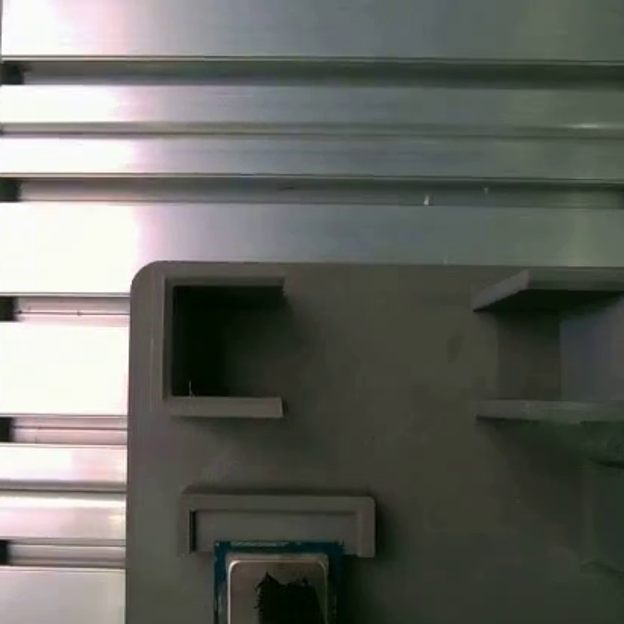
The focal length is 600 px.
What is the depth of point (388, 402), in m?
0.187
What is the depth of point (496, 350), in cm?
18.7
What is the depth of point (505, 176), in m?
0.197
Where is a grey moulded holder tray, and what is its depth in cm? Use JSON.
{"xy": [577, 329], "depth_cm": 17.6}
